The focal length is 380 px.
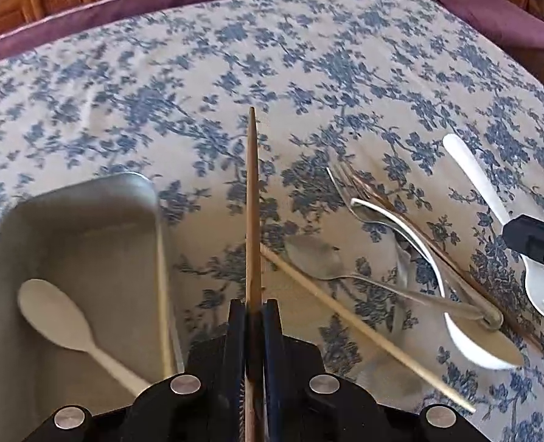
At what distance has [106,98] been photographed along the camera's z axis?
395 millimetres

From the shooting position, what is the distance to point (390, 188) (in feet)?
0.999

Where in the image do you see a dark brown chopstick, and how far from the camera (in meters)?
[252, 206], 0.156 meters

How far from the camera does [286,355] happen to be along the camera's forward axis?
0.285 ft

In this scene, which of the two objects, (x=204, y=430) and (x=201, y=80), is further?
(x=201, y=80)

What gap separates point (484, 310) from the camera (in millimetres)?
230

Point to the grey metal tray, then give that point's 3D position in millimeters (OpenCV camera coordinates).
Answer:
(85, 200), at (-136, -15, 250)

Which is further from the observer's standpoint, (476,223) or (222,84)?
(222,84)

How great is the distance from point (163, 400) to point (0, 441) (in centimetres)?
16.7

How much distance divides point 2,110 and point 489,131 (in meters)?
0.615

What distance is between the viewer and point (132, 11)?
0.866 m

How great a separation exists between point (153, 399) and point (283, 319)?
0.175 metres

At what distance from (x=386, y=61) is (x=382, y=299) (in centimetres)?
33.0

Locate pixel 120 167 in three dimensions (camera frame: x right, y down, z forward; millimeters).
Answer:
(-140, -49, 324)

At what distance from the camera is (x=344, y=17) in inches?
20.75

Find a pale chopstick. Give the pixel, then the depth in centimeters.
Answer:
(164, 291), 24.1 centimeters

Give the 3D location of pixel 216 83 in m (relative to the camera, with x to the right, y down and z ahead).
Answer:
(-0.063, -0.158, 0.405)

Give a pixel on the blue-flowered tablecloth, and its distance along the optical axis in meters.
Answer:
(146, 91), 0.400 meters

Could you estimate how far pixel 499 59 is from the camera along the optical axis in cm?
47.1

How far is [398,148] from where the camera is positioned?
13.22 inches

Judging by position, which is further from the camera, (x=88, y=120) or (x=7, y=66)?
(x=7, y=66)
